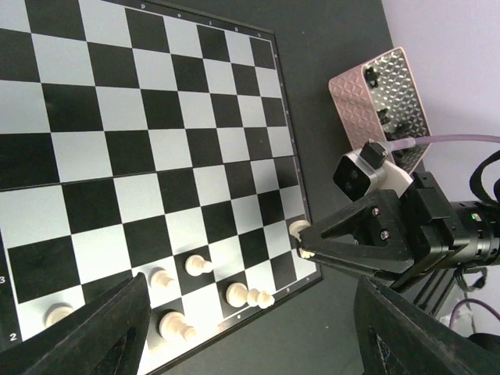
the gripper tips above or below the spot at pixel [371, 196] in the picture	below
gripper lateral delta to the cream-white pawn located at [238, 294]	13mm left
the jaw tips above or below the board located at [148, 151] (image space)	below
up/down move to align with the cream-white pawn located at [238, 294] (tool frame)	114mm down
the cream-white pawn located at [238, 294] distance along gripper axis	116mm
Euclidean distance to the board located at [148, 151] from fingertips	164mm
